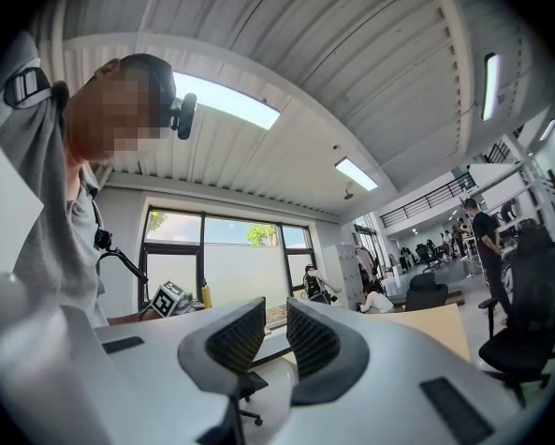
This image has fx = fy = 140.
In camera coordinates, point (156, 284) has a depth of 1.6 m.
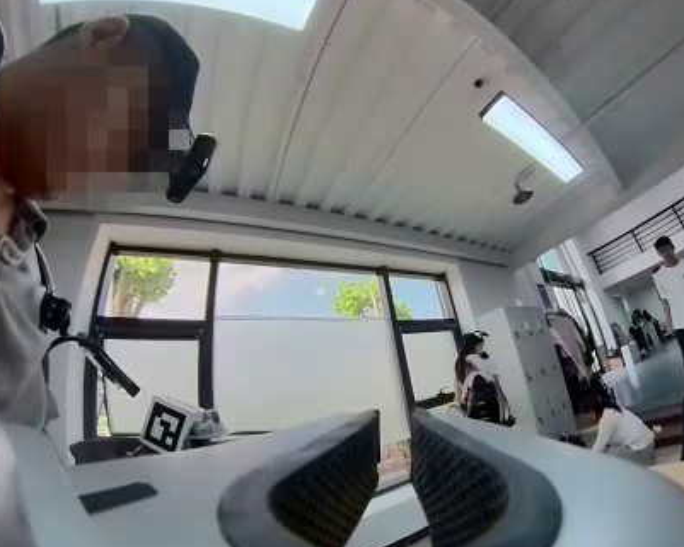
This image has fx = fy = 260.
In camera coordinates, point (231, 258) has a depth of 2.4 m.
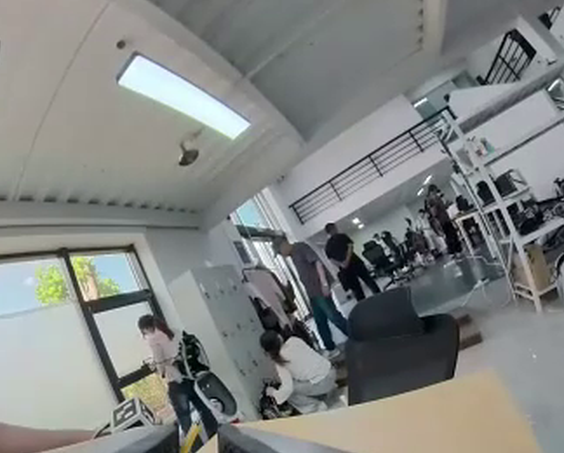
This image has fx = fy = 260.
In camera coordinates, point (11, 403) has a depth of 1.0 m.
